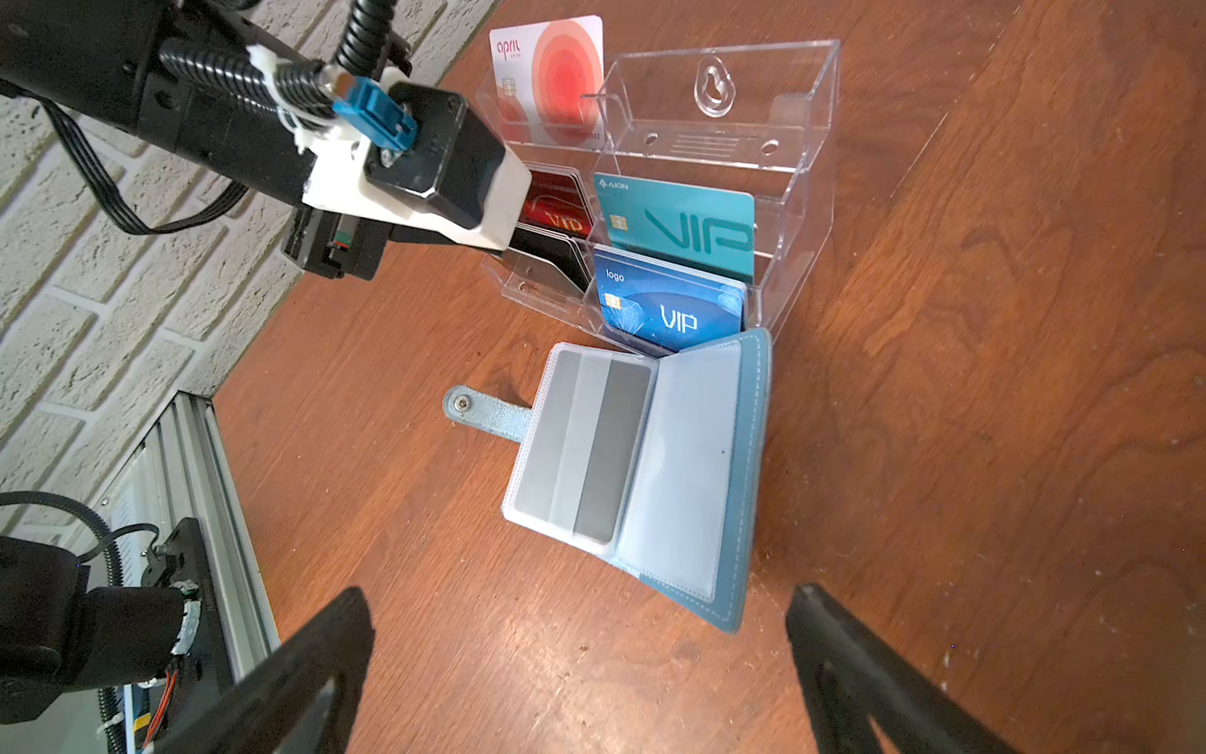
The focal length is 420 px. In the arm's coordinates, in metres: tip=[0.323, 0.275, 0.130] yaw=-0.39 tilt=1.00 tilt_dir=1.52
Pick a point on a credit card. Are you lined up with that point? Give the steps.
Credit card: at (672, 305)
Going straight down, the gripper lands at: (677, 596)
Offset right in the picture: about 0.011 m
Offset up in the picture: about 0.123 m
Picture right, in the arm's axes = (cos(yaw), sin(yaw)) = (cos(-0.39), sin(-0.39)) = (0.925, -0.380)
Picture up, in the arm's axes = (-sin(yaw), cos(yaw)) = (0.380, 0.925)
Move = offset right * picture right + offset up * picture up = 0.011 * (0.925, -0.380) + 0.123 * (0.380, 0.925) = (0.057, 0.110) m
New position = tip + move = (0.323, 0.275) + (0.057, 0.110) = (0.380, 0.385) m
Distance to move = sqrt(0.057^2 + 0.110^2) = 0.124 m
Lined up (within 0.02 m)? 0.124 >= 0.02, so no
